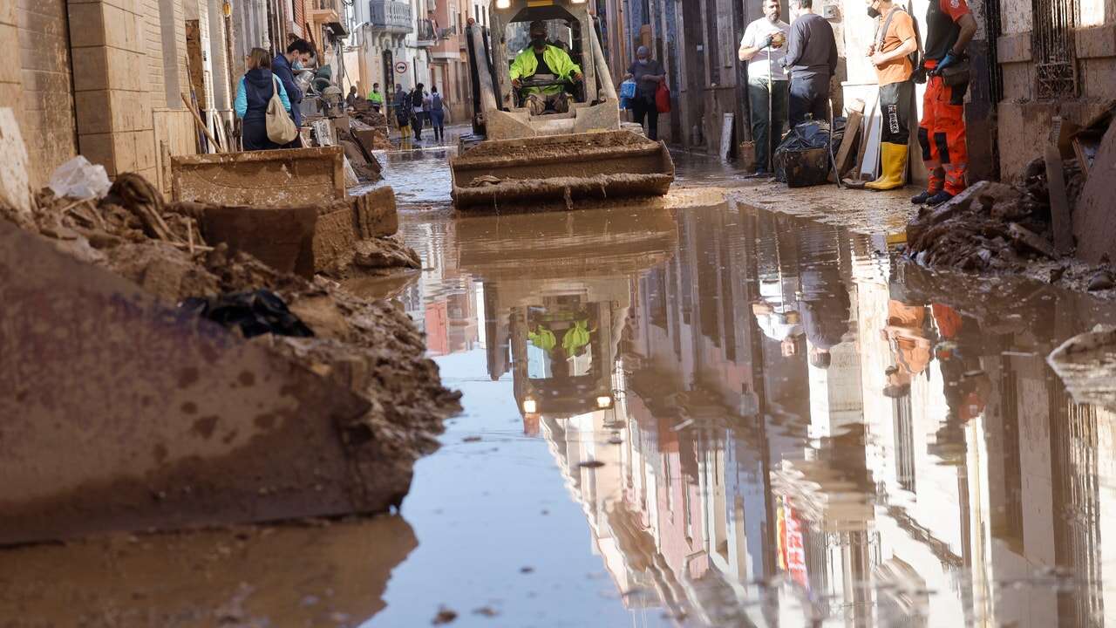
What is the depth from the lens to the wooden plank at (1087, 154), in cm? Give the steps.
Opposite edges: (1085, 140), (1085, 176)
Actual size parallel to the image plane ~ 20.8 cm
Apparent size = 176 - 140 = 36 px
Focal length ~ 1390 px
Distance = focal length * actual size / apparent size = 1390 * 20.8 / 36 = 803.1 cm
